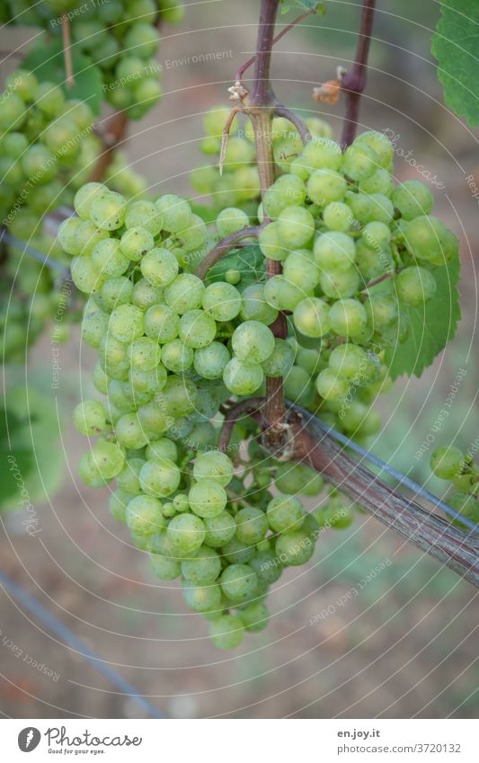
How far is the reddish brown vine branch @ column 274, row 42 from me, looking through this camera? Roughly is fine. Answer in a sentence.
Relative to the camera, the reddish brown vine branch @ column 274, row 42 sits at a depth of 15 inches.
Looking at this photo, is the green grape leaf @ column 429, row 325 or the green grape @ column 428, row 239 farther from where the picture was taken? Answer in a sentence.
Checking the green grape leaf @ column 429, row 325 against the green grape @ column 428, row 239, the farther from the camera turns out to be the green grape leaf.
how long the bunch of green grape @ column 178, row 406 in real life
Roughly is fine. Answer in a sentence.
End to end, the bunch of green grape @ column 178, row 406 spans about 6 inches.
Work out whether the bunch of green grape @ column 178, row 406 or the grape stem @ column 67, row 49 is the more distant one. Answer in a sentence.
Of the two, the bunch of green grape @ column 178, row 406 and the grape stem @ column 67, row 49, the farther is the grape stem.
